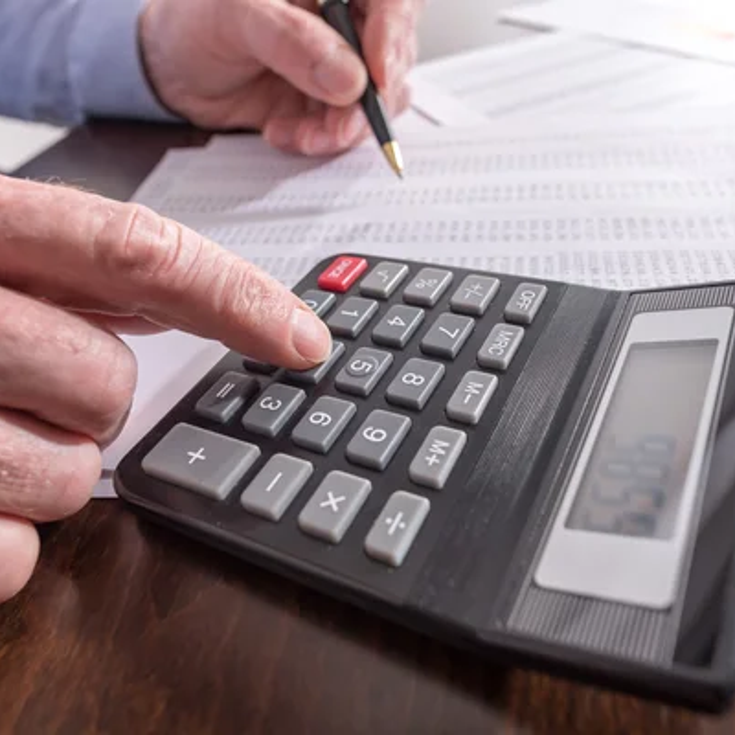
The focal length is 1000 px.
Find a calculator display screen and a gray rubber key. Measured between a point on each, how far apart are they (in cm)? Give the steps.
Calculator display screen: pixel (645, 441), depth ≈ 19.9 cm
Gray rubber key: pixel (201, 460), depth ≈ 21.1 cm
Difference across the image ≈ 9.1 cm
Depth difference = 21.1 - 19.9 = 1.2 cm
Straight-line distance = √(difference across the image² + depth difference²) = √(9.1² + 1.2²) = 9.2 cm
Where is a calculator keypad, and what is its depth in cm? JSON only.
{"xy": [331, 419], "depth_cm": 21.5}
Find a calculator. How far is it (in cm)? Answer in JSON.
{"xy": [500, 463], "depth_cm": 20.0}
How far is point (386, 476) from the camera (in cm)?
20.0
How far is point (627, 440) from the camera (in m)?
0.20
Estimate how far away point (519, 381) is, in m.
0.22
